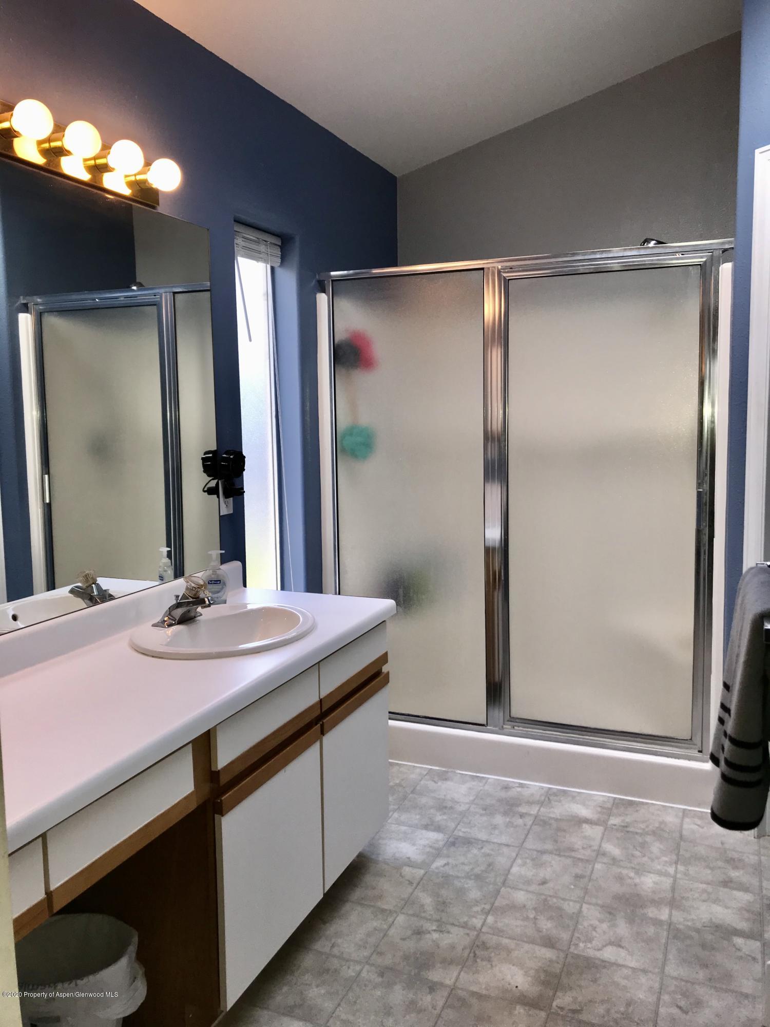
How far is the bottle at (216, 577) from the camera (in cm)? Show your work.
Opposite edges: (210, 550), (219, 604)
Physical size ≈ 17.0 cm
Apparent size = √((219 - 210)² + (604 - 550)²) = 55 px
Focal length ≈ 830 px
Depth = focal length × physical size / apparent size = 830 × 17.0 / 55 = 256.5 cm
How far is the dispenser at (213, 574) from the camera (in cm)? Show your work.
Opposite edges: (210, 551), (219, 604)
Physical size ≈ 16.9 cm
Apparent size = √((219 - 210)² + (604 - 551)²) = 54 px
Depth = focal length × physical size / apparent size = 830 × 16.9 / 54 = 259.8 cm
